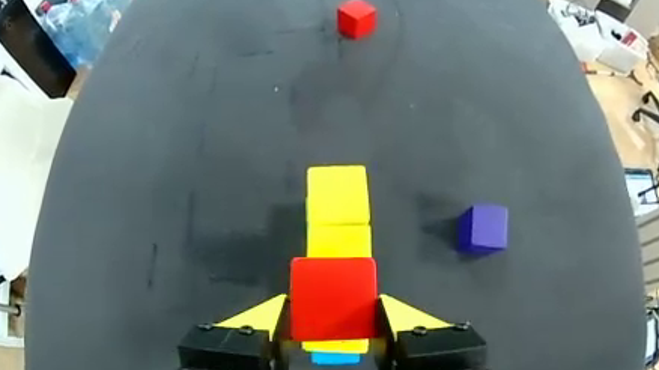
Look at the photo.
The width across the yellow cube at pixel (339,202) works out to 1.2 in.
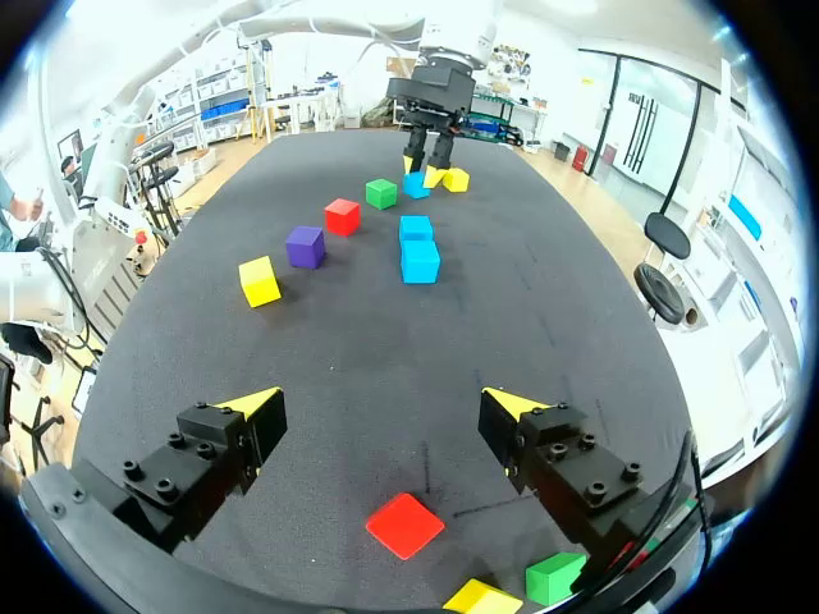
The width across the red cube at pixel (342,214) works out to 1.6 in.
